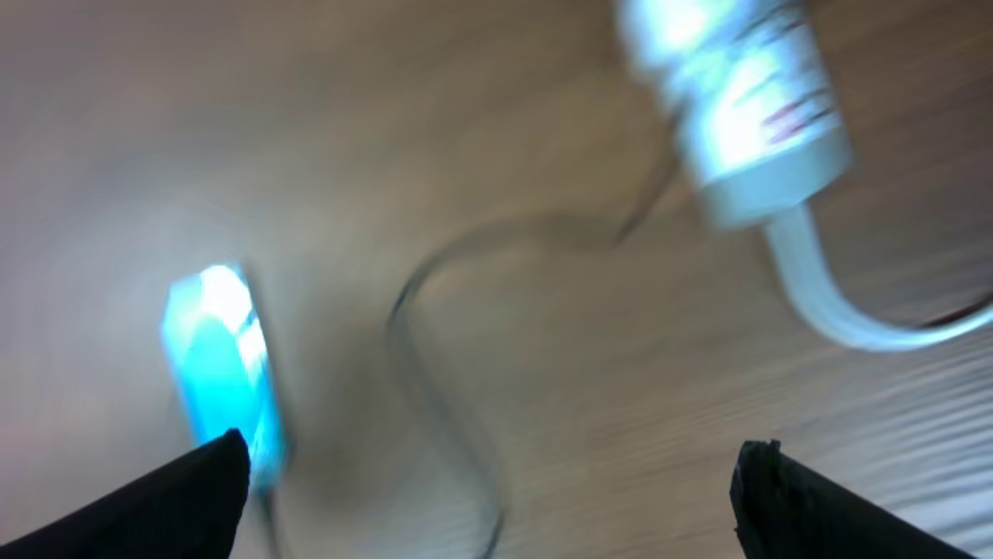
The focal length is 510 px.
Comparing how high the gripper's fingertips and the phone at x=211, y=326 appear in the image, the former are lower.
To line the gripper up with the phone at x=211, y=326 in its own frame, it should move 0.21 m left and 0.12 m down.
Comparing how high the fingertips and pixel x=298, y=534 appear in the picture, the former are higher.
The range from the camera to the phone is 0.37 m.
